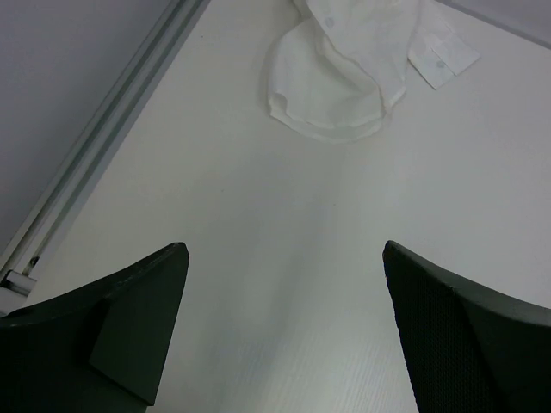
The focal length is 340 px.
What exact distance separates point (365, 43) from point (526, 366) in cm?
45.5

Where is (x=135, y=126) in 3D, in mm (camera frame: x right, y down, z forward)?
(-179, -99, 415)

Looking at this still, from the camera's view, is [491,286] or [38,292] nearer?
[38,292]

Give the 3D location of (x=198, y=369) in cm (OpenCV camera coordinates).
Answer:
(-8.5, 16.9, 34.7)

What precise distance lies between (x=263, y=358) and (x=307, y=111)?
308mm

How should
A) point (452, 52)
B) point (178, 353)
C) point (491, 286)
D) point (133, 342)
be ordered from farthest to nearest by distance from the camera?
point (452, 52)
point (491, 286)
point (178, 353)
point (133, 342)

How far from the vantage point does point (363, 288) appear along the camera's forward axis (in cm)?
39.2

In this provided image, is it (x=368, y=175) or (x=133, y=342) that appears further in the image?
(x=368, y=175)

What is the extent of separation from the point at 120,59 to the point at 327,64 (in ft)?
0.914

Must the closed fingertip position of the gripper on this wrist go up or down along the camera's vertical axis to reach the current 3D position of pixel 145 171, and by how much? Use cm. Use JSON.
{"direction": "up", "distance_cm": 6.1}

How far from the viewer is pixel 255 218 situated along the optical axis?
40.0cm

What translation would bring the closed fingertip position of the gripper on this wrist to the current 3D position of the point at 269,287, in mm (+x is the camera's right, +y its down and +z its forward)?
(-13, 72, 230)

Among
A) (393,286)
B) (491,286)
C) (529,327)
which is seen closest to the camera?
(529,327)

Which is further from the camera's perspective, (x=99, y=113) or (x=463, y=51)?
(x=463, y=51)

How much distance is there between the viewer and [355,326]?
1.242ft

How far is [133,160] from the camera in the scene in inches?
15.82

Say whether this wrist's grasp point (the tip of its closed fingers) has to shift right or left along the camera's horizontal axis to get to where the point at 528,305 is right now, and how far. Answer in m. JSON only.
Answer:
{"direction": "right", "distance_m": 0.059}

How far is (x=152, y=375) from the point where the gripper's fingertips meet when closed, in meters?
0.069

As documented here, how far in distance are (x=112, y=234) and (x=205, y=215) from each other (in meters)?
0.104

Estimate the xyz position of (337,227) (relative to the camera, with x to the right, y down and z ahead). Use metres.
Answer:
(0.070, 0.025, 0.409)

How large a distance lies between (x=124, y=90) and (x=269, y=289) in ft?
1.029

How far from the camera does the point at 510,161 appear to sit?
1.536 ft

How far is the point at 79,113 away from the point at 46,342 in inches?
16.91

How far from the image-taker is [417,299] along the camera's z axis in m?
0.110

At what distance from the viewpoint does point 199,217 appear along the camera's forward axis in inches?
15.42

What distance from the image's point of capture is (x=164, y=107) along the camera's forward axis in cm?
42.7

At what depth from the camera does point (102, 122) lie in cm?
41.7
